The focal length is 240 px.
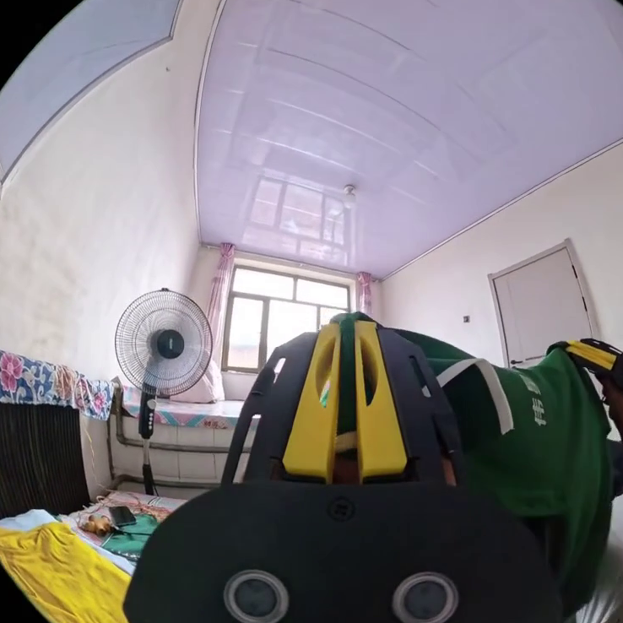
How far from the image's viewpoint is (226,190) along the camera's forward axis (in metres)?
2.774

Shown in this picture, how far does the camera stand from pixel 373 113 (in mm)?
1735

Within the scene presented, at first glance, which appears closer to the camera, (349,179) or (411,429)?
(411,429)

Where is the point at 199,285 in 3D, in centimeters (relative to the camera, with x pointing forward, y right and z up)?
(357.0, -176.9, 41.7)

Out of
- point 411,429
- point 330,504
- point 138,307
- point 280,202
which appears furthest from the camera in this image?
point 280,202

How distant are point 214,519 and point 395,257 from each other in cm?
446.1

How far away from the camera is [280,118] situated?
1.862 meters

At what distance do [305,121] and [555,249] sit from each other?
10.238 feet

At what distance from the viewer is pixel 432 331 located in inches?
136.41

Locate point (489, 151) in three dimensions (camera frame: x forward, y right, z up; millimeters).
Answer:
(1787, 1852, 1826)

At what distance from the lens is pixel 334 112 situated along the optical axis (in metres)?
1.779

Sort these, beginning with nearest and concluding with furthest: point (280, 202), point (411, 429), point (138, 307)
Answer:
point (411, 429) → point (138, 307) → point (280, 202)

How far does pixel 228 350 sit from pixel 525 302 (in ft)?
13.807

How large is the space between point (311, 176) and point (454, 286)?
2.593 metres

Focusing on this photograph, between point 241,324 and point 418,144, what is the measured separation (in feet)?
11.316

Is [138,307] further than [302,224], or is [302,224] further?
[302,224]

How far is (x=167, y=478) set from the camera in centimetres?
117.7

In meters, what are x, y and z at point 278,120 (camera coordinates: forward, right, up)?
(1.885, -0.380, 1.834)

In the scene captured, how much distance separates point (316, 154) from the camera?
2270 mm

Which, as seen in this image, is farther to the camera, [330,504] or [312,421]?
[312,421]

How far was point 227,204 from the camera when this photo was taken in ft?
9.872

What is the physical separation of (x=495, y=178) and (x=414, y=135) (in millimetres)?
1241

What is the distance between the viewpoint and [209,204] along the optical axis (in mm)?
2985
